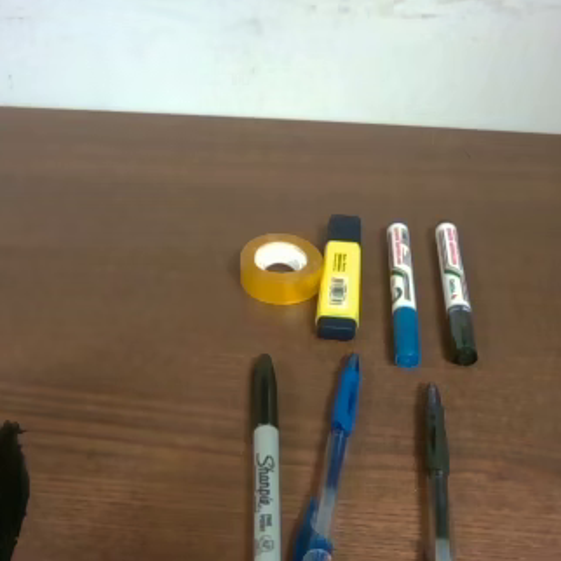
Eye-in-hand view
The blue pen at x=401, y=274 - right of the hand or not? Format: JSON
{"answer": true}
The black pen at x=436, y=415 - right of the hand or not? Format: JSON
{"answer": true}
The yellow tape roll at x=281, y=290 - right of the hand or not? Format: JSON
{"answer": false}
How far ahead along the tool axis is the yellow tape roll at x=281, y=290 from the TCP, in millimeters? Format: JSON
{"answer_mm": 251}
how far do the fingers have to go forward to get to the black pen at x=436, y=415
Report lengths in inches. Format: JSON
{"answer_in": 6.3}
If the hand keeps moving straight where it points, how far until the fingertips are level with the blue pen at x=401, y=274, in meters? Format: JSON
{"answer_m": 0.265}
